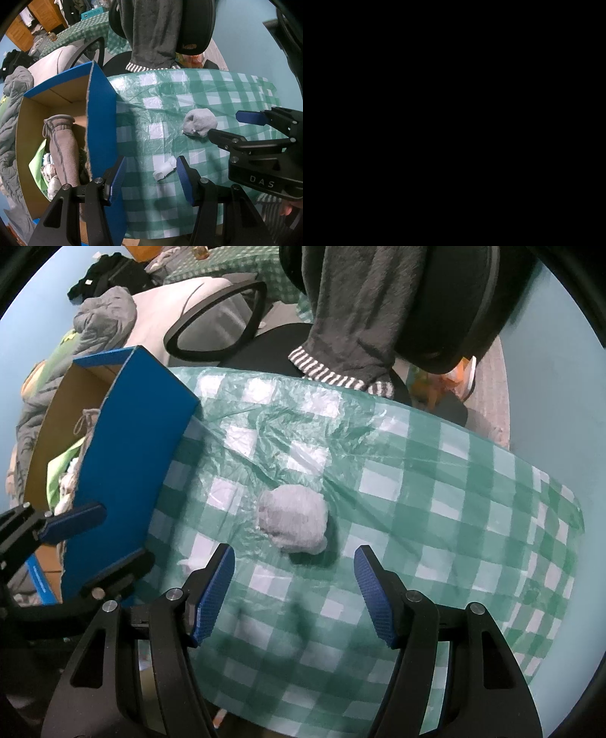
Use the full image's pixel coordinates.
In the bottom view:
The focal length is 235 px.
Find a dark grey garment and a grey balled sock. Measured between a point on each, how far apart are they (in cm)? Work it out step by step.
Dark grey garment: at (364, 303), depth ~ 31.7 cm
Grey balled sock: at (293, 520), depth ~ 15.8 cm
Difference across the image ~ 39.3 cm
Depth difference = 31.7 - 15.8 = 15.9 cm
Total distance = sqrt(difference across the image**2 + depth difference**2) = sqrt(39.3**2 + 15.9**2) = 42.4 cm
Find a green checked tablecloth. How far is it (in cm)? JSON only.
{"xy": [436, 518], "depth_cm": 18.1}
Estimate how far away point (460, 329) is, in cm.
20.7
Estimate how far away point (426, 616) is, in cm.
6.2
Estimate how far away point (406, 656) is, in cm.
4.8
